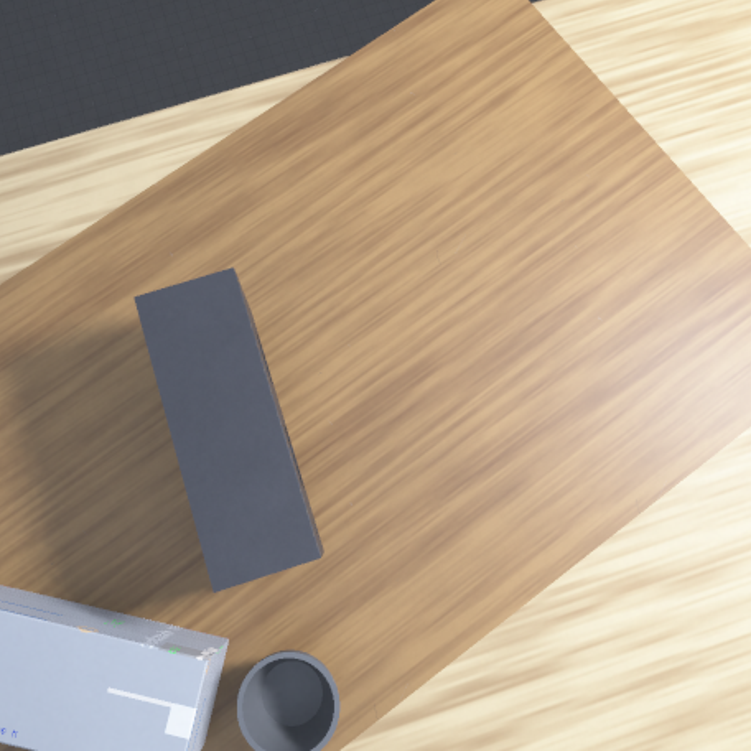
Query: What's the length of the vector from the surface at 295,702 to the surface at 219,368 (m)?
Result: 0.17
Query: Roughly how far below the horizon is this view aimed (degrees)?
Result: 78
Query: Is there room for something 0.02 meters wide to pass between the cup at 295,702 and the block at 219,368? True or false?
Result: True.
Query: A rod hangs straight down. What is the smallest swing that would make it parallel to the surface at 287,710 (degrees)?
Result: 90
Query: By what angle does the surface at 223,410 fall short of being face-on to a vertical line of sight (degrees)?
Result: 0
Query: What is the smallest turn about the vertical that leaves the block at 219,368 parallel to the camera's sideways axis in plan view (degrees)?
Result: 72
